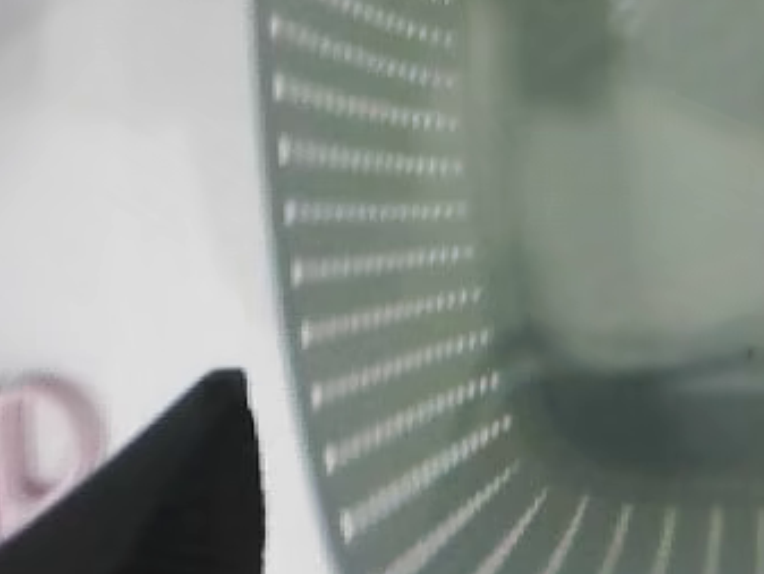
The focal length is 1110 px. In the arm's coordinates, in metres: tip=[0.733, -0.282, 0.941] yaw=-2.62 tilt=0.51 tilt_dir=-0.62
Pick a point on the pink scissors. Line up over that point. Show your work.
Pink scissors: pixel (5, 443)
Going straight down, the gripper lands at: (654, 287)
Error right in the image ≈ -0.174 m
Error up in the image ≈ -0.043 m
Image right, in the arm's axes = (cos(yaw), sin(yaw)) = (cos(-2.62), sin(-2.62)) = (-0.867, -0.498)
Image up, in the arm's axes = (-sin(yaw), cos(yaw)) = (0.498, -0.867)
Move = error right × image right + error up × image up = -0.174 × (-0.867, -0.498) + (-0.043) × (0.498, -0.867) = (0.129, 0.124) m
New position = tip + move = (0.733, -0.282) + (0.129, 0.124) = (0.862, -0.158) m
Length of the move = √(0.129² + 0.124²) = 0.179 m
Lined up to begin with (within 0.02 m)? 0.179 ≥ 0.02, so no
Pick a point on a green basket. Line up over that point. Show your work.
Green basket: pixel (375, 114)
Going straight down, the gripper lands at: (654, 287)
Error right in the image ≈ -0.056 m
Error up in the image ≈ 0.040 m
Image right, in the arm's axes = (cos(yaw), sin(yaw)) = (cos(-2.62), sin(-2.62)) = (-0.867, -0.498)
Image up, in the arm's axes = (-sin(yaw), cos(yaw)) = (0.498, -0.867)
Move = error right × image right + error up × image up = -0.056 × (-0.867, -0.498) + 0.040 × (0.498, -0.867) = (0.068, -0.007) m
New position = tip + move = (0.733, -0.282) + (0.068, -0.007) = (0.801, -0.289) m
Length of the move = √(0.068² + (-0.007)²) = 0.068 m
Lined up to begin with (within 0.02 m)? 0.068 ≥ 0.02, so no
